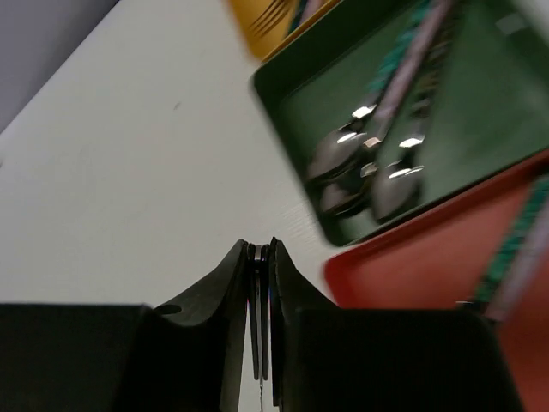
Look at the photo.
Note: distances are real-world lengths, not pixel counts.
d(the point at <431, 149>, the point at <77, 172>): 51.7cm
depth reading for the point at <359, 75>: 32.5cm
the point at <505, 63> ↔ the point at <200, 272> distance: 36.7cm
the point at <358, 204> / the point at <464, 245> distance: 9.4cm
deeper of the point at <200, 272> and the point at <431, 149>: the point at <200, 272>
closer to camera (the point at <505, 63> vs the point at <77, 172>): the point at <505, 63>
the point at <358, 204> camera depth: 30.9cm
range to the point at <464, 245>: 27.7cm
